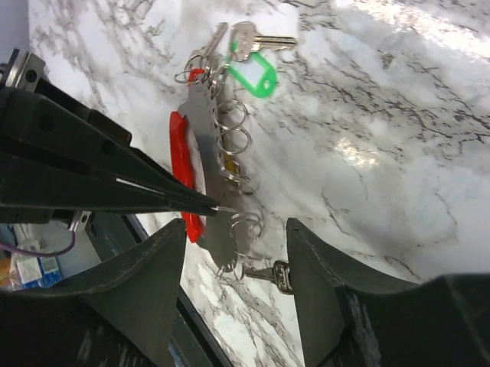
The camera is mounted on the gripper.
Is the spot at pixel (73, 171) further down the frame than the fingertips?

no

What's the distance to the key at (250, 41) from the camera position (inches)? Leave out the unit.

7.7

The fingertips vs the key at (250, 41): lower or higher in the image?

lower

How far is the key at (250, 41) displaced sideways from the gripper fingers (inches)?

right 0.4

